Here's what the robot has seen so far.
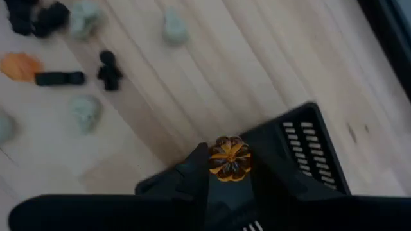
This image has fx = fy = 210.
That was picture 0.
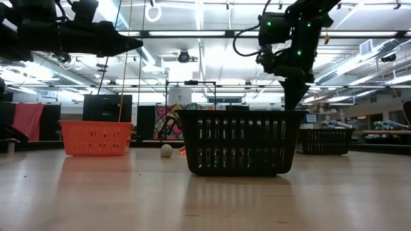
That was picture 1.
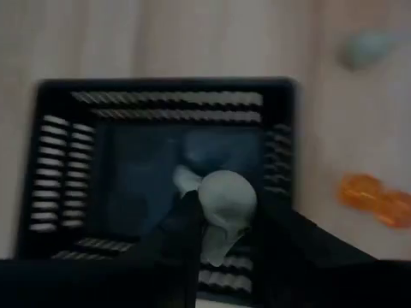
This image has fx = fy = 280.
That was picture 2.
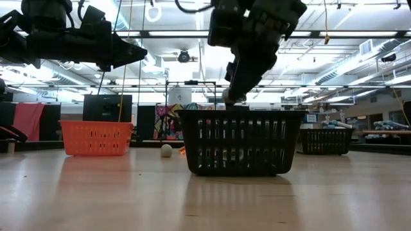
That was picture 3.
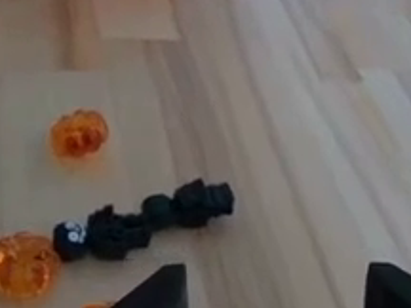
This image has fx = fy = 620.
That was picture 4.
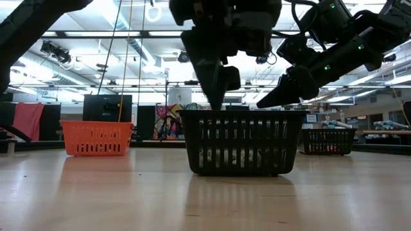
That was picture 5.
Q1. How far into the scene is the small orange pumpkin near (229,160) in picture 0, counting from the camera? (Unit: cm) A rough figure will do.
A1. 10

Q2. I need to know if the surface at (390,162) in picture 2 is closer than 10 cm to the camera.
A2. No

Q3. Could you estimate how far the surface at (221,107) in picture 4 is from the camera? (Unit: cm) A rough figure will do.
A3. 29

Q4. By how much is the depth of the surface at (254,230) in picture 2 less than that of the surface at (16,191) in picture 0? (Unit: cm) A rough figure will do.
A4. 9

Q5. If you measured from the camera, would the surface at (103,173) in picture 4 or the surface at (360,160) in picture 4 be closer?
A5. surface at (103,173) in picture 4

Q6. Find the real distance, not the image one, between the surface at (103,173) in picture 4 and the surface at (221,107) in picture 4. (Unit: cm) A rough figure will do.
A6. 7

